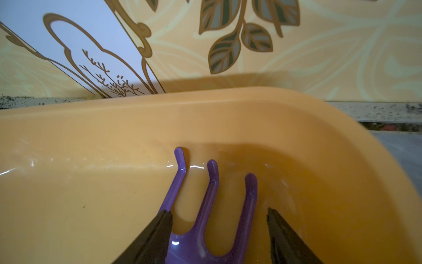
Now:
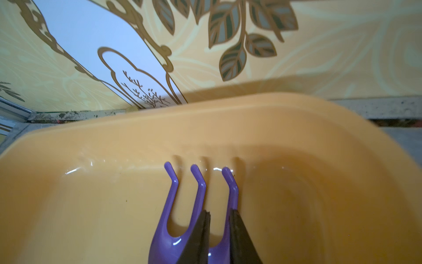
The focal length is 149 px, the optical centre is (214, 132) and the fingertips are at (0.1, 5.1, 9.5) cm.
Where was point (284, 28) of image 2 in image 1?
[286, 22]
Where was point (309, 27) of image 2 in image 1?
[310, 24]
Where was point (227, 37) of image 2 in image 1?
[221, 23]
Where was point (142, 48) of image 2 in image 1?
[111, 22]
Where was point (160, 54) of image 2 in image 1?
[136, 34]
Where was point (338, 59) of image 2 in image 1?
[330, 62]
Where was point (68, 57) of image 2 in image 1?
out of view
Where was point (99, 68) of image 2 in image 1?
[47, 42]
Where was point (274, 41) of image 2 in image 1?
[273, 34]
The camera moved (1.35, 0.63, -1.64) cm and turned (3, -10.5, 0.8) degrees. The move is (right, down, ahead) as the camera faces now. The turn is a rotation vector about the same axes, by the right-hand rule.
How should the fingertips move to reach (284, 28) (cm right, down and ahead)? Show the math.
In image 1: (286, 22)
Lens distortion: small
With the camera's turn undone = (286, 22) rotated by (-3, 10.5, -0.8) degrees = (318, 21)
Disparity in x = 318 - 284 = 34 px
Pixels from centre = 318 - 214 = 104 px
Depth = (focal length * move right - pixels from centre * move ahead) / disparity = (149 * 1.35 - 104 * (-1.64)) / 34 = (201.15 - (-170.56)) / 34 = 371.71 / 34 = 10.9 cm
Right of the camera ≈ 5.2 cm
Down from the camera ≈ -7.1 cm
Offset = (right, down, depth) - fingertips = (5.2, -7.1, 10.9) - (0.1, 5.1, 9.5) = (5.1, -12.2, 1.4) cm
Between the fingers? no
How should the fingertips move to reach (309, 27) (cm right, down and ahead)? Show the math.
In image 1: (310, 24)
Lens distortion: small
With the camera's turn undone = (310, 24) rotated by (-3, 10.5, -0.8) degrees = (347, 19)
Disparity in x = 347 - 309 = 38 px
Pixels from centre = 347 - 214 = 133 px
Depth = (focal length * move right - pixels from centre * move ahead) / disparity = (149 * 1.35 - 133 * (-1.64)) / 38 = (201.15 - (-218.12)) / 38 = 419.27 / 38 = 11.0 cm
Right of the camera ≈ 7.1 cm
Down from the camera ≈ -7.3 cm
Offset = (right, down, depth) - fingertips = (7.1, -7.3, 11.0) - (0.1, 5.1, 9.5) = (7.0, -12.4, 1.5) cm
Between the fingers? no
